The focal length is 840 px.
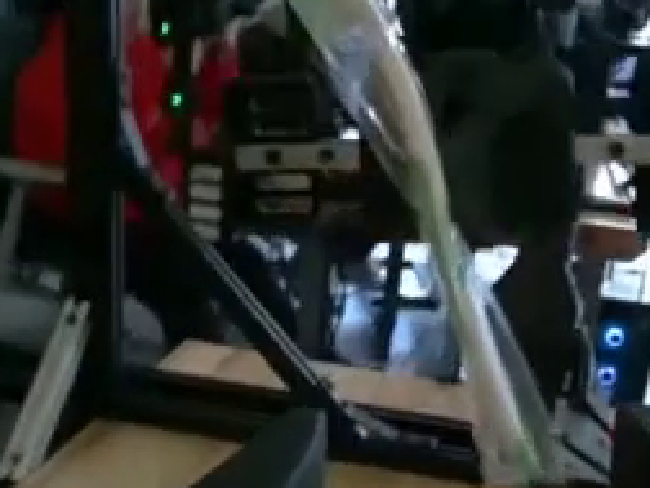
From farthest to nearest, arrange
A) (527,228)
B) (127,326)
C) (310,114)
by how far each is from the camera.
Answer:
(127,326) → (310,114) → (527,228)

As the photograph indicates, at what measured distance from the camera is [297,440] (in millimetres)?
91

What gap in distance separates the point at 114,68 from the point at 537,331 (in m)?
0.370

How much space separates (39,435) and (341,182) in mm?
448

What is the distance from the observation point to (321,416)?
0.337ft

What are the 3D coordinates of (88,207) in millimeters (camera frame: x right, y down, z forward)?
(-182, -27, 681)

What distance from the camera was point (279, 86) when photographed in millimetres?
310

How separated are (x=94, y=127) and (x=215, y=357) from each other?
10.83 inches

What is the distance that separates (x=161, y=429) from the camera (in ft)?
2.344

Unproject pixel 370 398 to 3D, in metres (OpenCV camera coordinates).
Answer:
(0.042, 0.140, 0.749)

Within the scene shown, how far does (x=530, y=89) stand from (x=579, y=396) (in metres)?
0.462

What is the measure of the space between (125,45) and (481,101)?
1.491 feet

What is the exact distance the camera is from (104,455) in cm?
67.0

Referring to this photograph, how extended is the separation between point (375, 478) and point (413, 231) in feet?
1.397

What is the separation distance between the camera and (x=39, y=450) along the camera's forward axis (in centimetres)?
65.3

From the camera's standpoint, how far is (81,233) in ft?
2.258

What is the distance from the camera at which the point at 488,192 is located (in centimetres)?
25.5

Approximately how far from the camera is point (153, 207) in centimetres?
67.2

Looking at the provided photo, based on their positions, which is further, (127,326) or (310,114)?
(127,326)

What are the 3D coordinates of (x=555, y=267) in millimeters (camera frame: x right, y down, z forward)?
(167, 17, 594)

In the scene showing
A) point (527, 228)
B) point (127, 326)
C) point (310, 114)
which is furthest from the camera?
point (127, 326)
